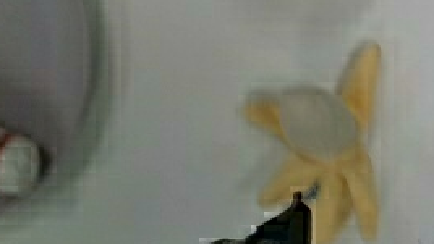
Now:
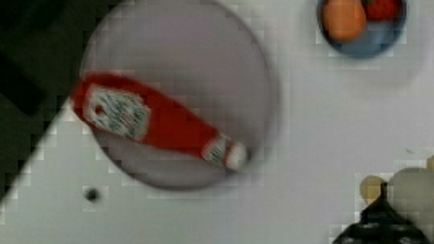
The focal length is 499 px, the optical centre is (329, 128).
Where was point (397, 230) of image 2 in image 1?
on the gripper
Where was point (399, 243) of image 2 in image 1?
on the gripper
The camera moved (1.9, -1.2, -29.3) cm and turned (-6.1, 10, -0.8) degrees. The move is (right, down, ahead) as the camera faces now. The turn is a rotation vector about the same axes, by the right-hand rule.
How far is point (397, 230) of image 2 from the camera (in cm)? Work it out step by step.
Match in image 1: it moves with the camera, so can't triangulate
Depth by eye ≈ 13.5 cm
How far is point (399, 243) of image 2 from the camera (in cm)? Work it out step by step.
Match in image 1: it moves with the camera, so can't triangulate
Depth by eye ≈ 12.6 cm
